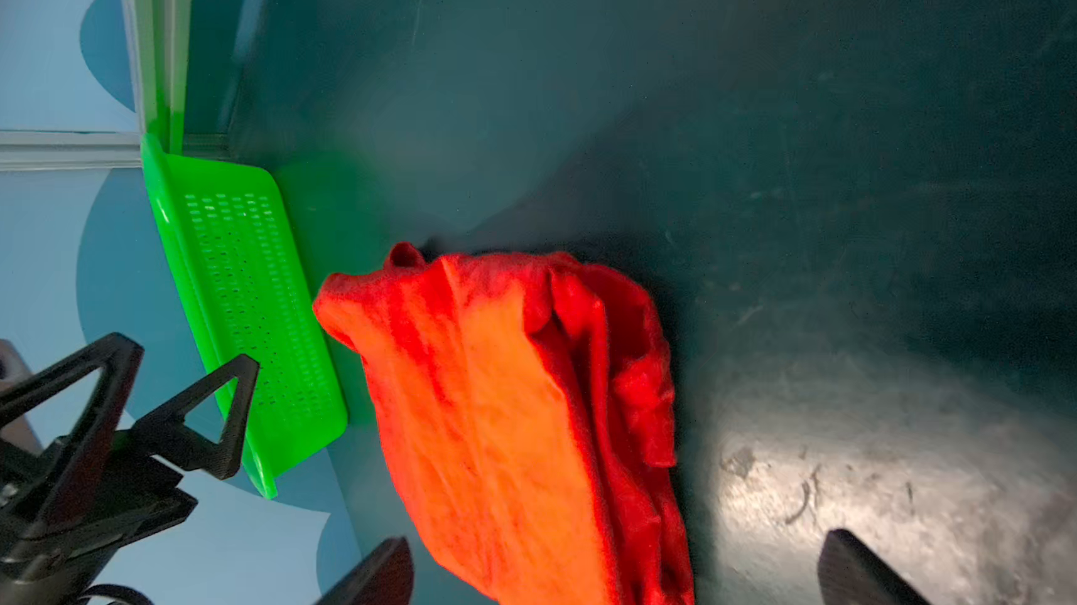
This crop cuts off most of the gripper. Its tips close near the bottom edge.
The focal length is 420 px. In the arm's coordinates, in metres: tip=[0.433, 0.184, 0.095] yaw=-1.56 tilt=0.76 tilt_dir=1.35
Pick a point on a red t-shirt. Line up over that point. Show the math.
Red t-shirt: pixel (536, 439)
Going straight down, the gripper lands at: (743, 427)
Gap right in the image ≈ -0.063 m
Gap up in the image ≈ -0.010 m
Image right, in the arm's axes = (cos(yaw), sin(yaw)) = (cos(-1.56), sin(-1.56)) = (0.011, -1.000)
Image up, in the arm's axes = (-sin(yaw), cos(yaw)) = (1.000, 0.011)
Move = gap right × image right + gap up × image up = -0.063 × (0.011, -1.000) + (-0.010) × (1.000, 0.011) = (-0.011, 0.063) m
Goal = tip + move = (0.433, 0.184) + (-0.011, 0.063) = (0.422, 0.247) m
Distance to move = √((-0.011)² + 0.063²) = 0.064 m
Lined up already (within 0.02 m)? 0.064 ≥ 0.02, so no
